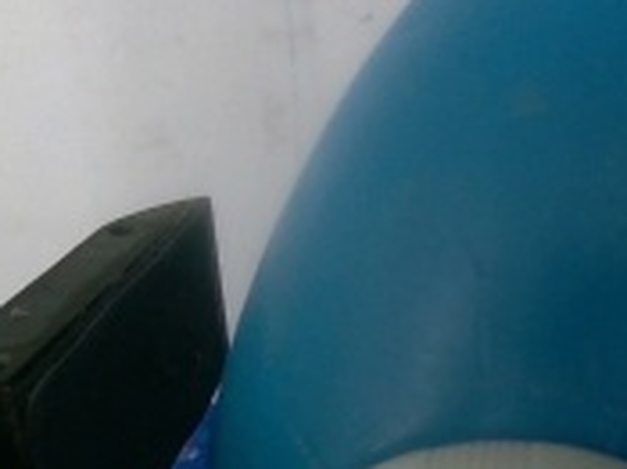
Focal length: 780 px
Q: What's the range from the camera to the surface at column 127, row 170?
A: Depth: 24.1 centimetres.
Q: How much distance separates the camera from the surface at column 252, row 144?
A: Approximately 22.8 centimetres.
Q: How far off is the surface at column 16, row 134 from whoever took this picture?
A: The depth is 24.5 centimetres.
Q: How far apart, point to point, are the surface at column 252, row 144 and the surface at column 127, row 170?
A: 3.9 centimetres or so.
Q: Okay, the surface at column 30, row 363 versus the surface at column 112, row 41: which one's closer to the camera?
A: The surface at column 30, row 363 is nearer the lens.
